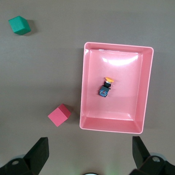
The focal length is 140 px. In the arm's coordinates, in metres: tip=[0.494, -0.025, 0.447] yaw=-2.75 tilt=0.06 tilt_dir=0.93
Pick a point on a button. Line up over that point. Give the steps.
Button: pixel (106, 88)
Going straight down, the gripper lands at: (101, 86)
Gap right in the picture ≈ 0.017 m
Gap up in the picture ≈ -0.009 m
Picture right, in the arm's axes = (cos(yaw), sin(yaw)) = (cos(-2.75), sin(-2.75)) = (-0.924, -0.382)
Picture up, in the arm's axes = (-sin(yaw), cos(yaw)) = (0.382, -0.924)
Move = gap right × picture right + gap up × picture up = 0.017 × (-0.924, -0.382) + (-0.009) × (0.382, -0.924) = (-0.019, 0.002) m
New position = tip + move = (0.494, -0.025) + (-0.019, 0.002) = (0.475, -0.023) m
Distance to move = √((-0.019)² + 0.002²) = 0.019 m
Already lined up (within 0.02 m)? 0.019 < 0.02, so yes
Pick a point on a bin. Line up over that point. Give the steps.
Bin: pixel (118, 45)
Going straight down, the gripper lands at: (101, 86)
Gap right in the picture ≈ 0.061 m
Gap up in the picture ≈ 0.152 m
Picture right, in the arm's axes = (cos(yaw), sin(yaw)) = (cos(-2.75), sin(-2.75)) = (-0.924, -0.382)
Picture up, in the arm's axes = (-sin(yaw), cos(yaw)) = (0.382, -0.924)
Move = gap right × picture right + gap up × picture up = 0.061 × (-0.924, -0.382) + 0.152 × (0.382, -0.924) = (0.002, -0.164) m
New position = tip + move = (0.494, -0.025) + (0.002, -0.164) = (0.496, -0.189) m
Distance to move = √(0.002² + (-0.164)²) = 0.164 m
Already lined up (within 0.02 m)? 0.164 ≥ 0.02, so no
